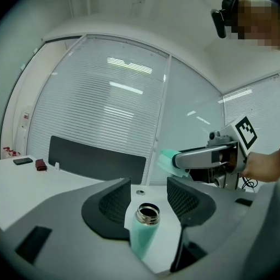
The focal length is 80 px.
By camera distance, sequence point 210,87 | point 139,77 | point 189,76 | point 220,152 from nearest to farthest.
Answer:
point 220,152 < point 139,77 < point 189,76 < point 210,87

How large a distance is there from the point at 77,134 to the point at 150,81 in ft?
2.74

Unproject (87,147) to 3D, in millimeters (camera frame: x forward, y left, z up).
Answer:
(586, 399, -57)

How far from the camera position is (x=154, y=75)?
0.75 metres

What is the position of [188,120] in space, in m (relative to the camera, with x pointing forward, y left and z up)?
(0.827, -0.554, 0.223)

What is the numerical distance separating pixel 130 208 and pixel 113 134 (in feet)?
1.73

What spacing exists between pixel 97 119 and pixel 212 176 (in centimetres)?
75.8

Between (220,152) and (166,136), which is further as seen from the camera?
(166,136)

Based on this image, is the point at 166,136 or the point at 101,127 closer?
the point at 101,127

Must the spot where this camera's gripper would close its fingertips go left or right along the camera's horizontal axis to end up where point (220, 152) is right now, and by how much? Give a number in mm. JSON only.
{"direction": "right", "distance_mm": 105}

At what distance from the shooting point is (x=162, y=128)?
0.76 meters

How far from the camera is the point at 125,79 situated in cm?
68.7

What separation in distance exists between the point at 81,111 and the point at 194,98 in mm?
1255

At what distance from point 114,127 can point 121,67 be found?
2.059 feet

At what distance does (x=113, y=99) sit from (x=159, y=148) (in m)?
0.60

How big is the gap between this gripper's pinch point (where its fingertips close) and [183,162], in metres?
0.05

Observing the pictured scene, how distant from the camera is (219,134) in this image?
5.47 inches

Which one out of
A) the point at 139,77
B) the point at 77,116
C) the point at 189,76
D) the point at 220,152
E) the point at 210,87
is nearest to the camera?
the point at 220,152

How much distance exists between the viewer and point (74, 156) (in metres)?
0.56

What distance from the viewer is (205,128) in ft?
2.91

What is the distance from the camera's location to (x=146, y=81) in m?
0.73

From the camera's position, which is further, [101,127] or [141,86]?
[141,86]

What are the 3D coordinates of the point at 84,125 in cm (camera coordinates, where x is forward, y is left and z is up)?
(61.3, 44.8, 11.5)

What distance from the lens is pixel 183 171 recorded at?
0.13m

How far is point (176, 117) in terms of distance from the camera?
791 mm

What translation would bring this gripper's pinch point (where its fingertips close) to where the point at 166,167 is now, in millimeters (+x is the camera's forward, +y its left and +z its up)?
(30, -26, 1)

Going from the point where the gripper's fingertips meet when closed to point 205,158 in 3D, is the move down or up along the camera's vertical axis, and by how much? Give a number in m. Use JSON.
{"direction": "up", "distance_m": 0.022}
